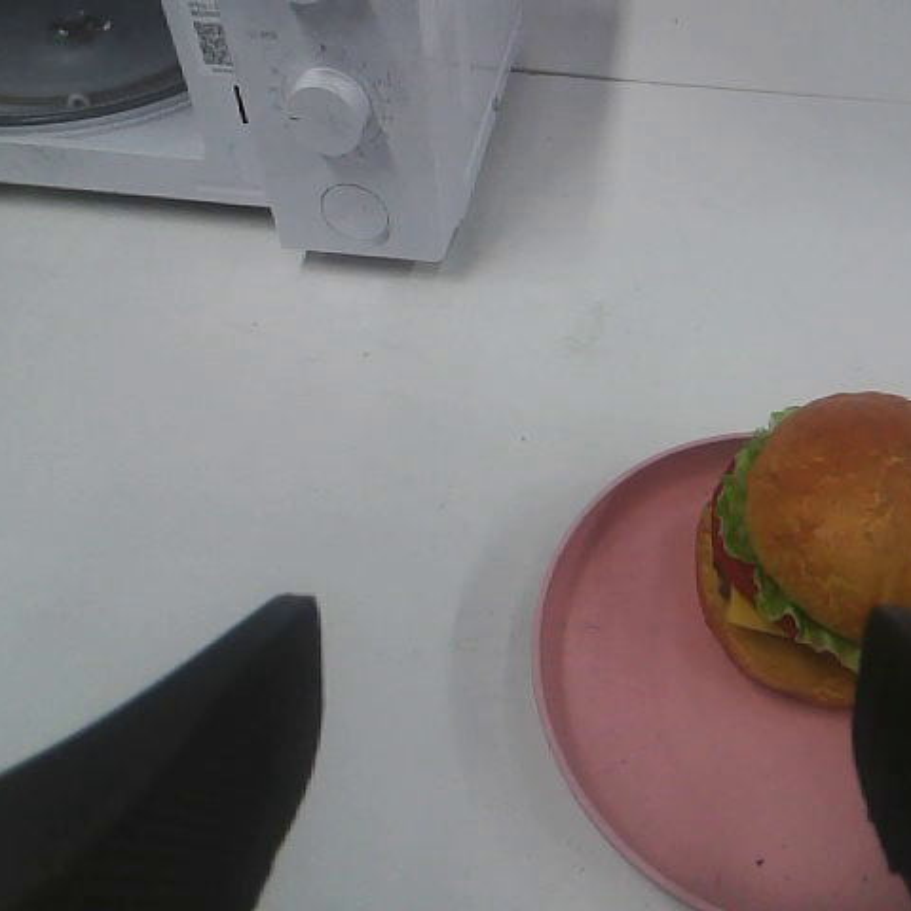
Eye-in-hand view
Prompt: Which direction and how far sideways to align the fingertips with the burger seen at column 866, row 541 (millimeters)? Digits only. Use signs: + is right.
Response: 87

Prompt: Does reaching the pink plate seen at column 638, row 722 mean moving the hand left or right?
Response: right

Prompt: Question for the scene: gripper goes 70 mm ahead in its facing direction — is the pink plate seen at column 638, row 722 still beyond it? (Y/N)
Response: Y

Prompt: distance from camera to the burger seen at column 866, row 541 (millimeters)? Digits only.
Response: 298

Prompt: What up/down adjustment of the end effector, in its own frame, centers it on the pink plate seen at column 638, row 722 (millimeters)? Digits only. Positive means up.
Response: -154

